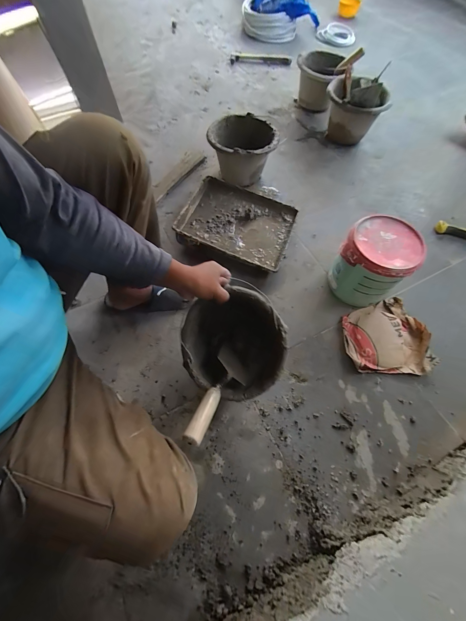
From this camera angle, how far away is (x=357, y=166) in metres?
1.08

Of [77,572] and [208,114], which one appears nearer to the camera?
[77,572]

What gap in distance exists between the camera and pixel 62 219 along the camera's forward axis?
33.8cm

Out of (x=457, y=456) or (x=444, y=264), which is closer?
(x=457, y=456)

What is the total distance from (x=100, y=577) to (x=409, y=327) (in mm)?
931

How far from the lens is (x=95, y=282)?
0.78m

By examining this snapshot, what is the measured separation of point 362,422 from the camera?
2.101 feet

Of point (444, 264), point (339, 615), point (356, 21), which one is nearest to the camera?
point (339, 615)

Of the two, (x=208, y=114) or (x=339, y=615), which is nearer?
(x=339, y=615)

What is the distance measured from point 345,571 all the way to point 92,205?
682mm

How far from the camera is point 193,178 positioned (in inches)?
40.30

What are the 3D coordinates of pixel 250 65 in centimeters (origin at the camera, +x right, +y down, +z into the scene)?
(9.5, -136.7, 144.9)

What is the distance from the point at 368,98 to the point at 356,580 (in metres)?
1.34

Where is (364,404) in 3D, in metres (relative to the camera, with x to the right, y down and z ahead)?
(0.333, 0.238, 0.660)

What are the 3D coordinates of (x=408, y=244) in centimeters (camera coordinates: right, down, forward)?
(43.8, -16.5, 64.7)

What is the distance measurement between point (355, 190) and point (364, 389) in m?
0.80

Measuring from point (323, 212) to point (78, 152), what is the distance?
3.096 feet

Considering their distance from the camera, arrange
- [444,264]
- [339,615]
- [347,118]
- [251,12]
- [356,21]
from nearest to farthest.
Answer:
1. [339,615]
2. [444,264]
3. [347,118]
4. [251,12]
5. [356,21]

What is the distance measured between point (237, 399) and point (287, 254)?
50.6 cm

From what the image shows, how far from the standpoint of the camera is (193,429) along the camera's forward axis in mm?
471

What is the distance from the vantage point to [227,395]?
575 mm

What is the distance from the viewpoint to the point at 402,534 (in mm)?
431

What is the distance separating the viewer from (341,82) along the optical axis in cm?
106.5
